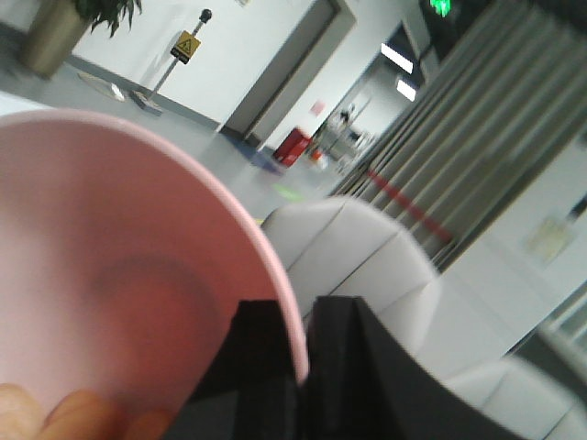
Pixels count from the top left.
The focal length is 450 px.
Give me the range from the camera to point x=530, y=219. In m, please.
2.565m, roughly.
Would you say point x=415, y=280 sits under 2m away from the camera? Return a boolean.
true
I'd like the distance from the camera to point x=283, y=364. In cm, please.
Looks like 8.7cm.
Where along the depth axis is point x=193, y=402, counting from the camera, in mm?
Roughly 76mm from the viewpoint.
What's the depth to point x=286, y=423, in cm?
About 7.2cm.
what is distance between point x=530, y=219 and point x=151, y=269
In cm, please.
Somewhere around 278.6cm.
